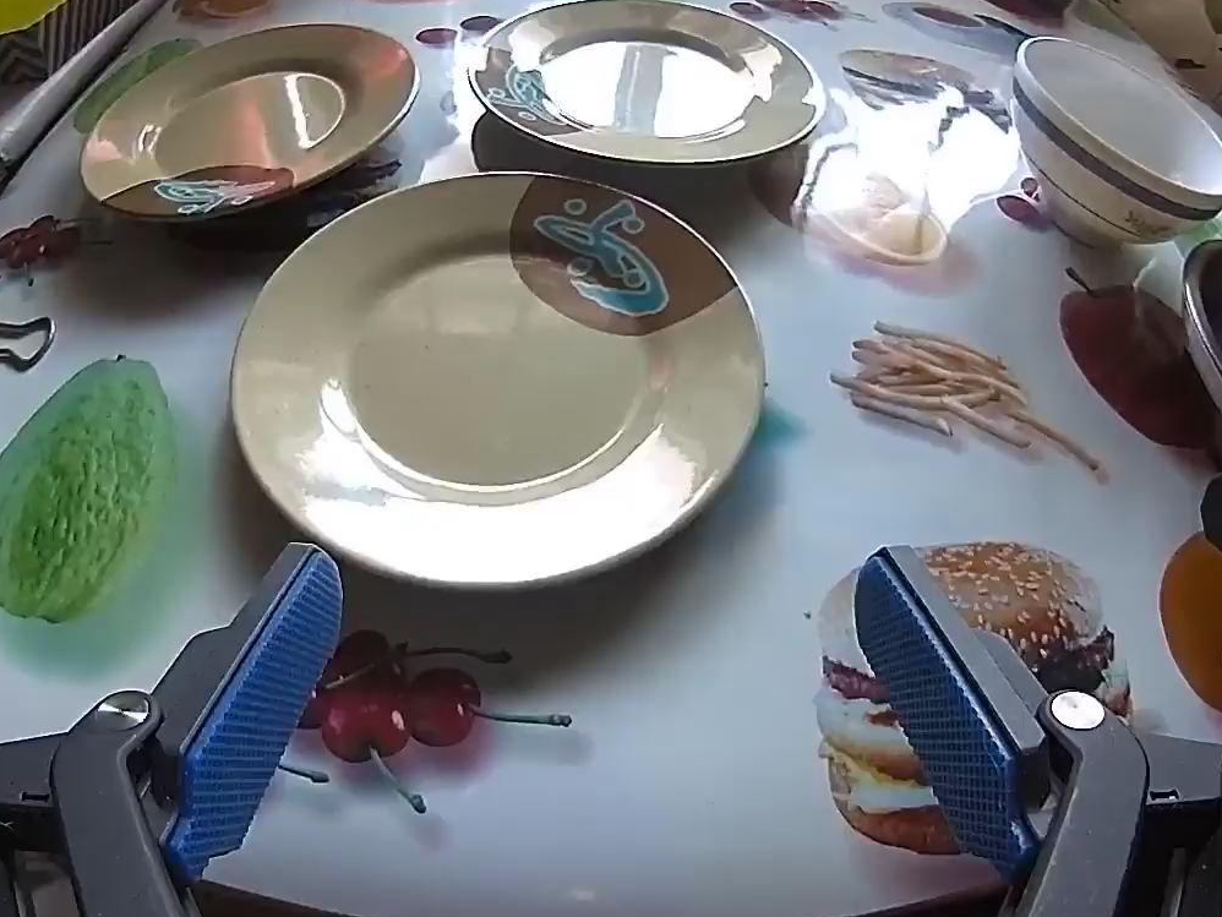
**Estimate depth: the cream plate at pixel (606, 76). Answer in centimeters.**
31.4 centimeters

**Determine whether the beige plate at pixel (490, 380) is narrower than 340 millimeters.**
Yes

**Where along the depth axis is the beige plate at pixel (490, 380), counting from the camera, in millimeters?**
209 millimeters

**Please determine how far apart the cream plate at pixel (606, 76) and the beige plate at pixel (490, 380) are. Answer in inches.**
6.7 inches

